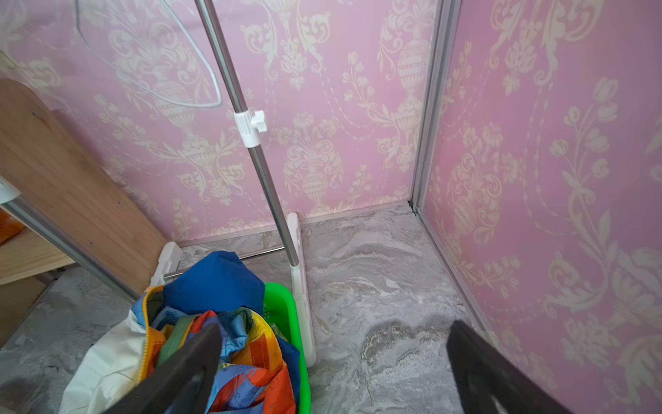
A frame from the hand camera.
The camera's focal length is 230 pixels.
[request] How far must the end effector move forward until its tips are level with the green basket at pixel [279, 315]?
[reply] roughly 27.8 centimetres
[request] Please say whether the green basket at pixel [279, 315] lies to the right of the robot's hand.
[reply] no
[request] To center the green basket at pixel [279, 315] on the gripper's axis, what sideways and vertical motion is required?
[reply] left by 11.3 centimetres; down by 33.1 centimetres
